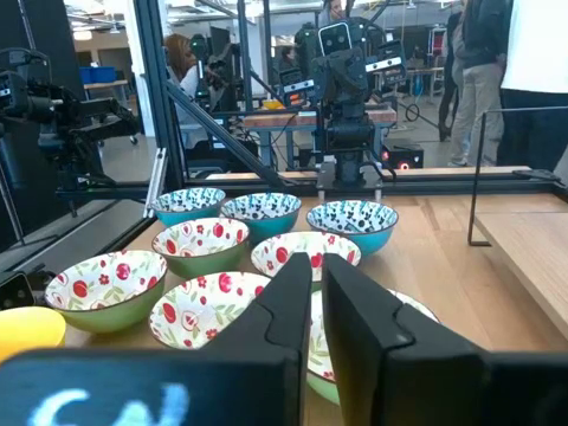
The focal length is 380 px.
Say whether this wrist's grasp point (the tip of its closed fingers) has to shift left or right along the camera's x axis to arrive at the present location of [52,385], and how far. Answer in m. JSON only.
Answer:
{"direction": "left", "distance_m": 0.031}

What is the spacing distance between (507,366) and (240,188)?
2.487 feet

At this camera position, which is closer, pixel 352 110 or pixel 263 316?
pixel 263 316

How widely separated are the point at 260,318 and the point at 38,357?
3.8 centimetres

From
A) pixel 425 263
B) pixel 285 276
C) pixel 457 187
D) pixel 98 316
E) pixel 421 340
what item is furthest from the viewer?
pixel 457 187

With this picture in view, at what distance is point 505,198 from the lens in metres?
0.737

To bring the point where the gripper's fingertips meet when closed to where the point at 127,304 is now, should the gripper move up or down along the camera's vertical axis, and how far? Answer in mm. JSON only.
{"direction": "down", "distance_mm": 68}

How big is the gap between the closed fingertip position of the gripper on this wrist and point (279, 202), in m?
0.511

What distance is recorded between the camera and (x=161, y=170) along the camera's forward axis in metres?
0.753

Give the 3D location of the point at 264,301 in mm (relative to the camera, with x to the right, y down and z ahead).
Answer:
(-4, 17, 75)

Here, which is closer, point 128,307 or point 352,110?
point 128,307

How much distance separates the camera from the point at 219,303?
40.4 cm

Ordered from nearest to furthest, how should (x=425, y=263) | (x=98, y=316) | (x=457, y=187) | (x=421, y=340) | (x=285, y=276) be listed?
(x=421, y=340)
(x=285, y=276)
(x=98, y=316)
(x=425, y=263)
(x=457, y=187)

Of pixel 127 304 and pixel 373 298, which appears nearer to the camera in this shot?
pixel 373 298

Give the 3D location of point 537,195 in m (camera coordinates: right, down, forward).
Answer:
(0.491, -0.033, 0.743)

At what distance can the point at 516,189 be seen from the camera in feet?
2.482

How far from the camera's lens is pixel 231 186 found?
81.1 centimetres

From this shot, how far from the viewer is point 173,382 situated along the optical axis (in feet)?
0.114

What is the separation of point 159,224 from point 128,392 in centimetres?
66.9

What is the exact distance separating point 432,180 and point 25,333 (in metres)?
0.701

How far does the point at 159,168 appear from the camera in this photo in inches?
29.68

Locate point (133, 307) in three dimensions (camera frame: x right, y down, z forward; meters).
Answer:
(-0.144, 0.090, 0.368)

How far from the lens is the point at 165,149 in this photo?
0.776 metres

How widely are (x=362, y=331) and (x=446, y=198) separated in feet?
2.317

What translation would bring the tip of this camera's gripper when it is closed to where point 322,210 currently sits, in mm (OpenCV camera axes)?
(53, -23, 526)

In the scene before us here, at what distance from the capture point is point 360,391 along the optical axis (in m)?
0.072

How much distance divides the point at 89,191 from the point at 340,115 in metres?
0.558
